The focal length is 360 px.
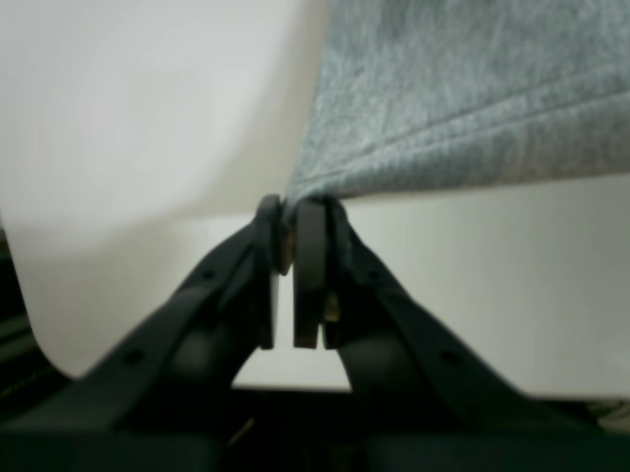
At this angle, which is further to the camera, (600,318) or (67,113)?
(67,113)

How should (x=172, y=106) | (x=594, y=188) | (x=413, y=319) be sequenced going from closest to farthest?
(x=413, y=319) < (x=594, y=188) < (x=172, y=106)

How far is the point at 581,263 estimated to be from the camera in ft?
0.522

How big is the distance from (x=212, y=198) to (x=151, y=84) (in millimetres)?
82

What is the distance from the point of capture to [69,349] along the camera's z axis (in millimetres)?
293

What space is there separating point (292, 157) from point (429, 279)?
9.6 centimetres

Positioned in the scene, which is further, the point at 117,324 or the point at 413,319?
the point at 117,324

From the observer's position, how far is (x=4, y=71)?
263 mm

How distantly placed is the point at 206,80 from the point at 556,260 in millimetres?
203

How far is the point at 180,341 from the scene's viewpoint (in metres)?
0.063

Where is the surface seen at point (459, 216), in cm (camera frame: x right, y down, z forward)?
(6.8, -0.9, 17.1)

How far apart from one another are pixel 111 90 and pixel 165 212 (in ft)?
0.295

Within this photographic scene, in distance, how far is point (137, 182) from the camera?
0.236 metres

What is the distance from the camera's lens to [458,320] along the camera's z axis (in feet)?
0.586

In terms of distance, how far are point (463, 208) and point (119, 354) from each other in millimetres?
155

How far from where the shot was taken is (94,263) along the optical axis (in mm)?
265

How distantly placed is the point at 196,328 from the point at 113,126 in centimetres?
22.2

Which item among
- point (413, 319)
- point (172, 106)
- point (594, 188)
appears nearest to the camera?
point (413, 319)

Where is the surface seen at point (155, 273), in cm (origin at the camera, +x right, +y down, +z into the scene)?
(-11.2, 2.7, 24.5)

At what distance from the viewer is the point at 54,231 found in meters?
0.274

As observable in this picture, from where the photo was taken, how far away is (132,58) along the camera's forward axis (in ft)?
0.727

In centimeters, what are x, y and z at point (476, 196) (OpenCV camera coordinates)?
(7.4, -1.8, 16.8)

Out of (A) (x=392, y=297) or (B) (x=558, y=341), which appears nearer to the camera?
(A) (x=392, y=297)
